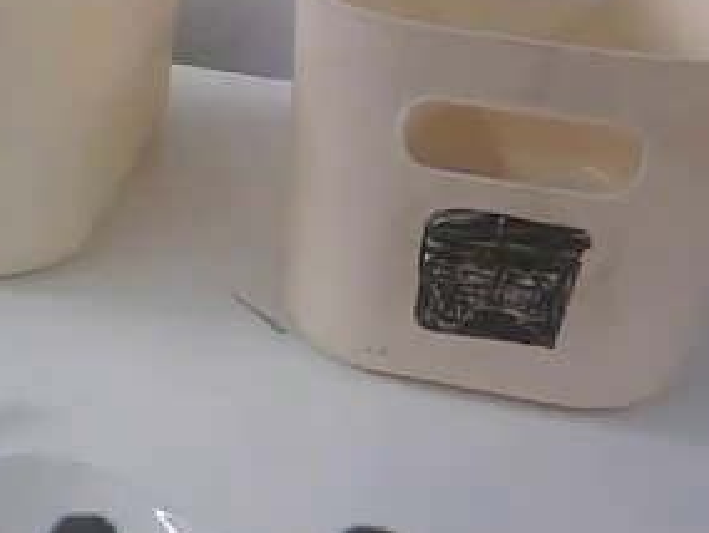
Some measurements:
Prompt: Point to a square, then give the depth in cm.
Response: (503, 280), 40.8 centimeters

Prompt: is the spot at (36, 41) further away than 96 centimeters from cam
True or false?
Response: False.

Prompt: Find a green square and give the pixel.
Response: There isn't a green square in this view.

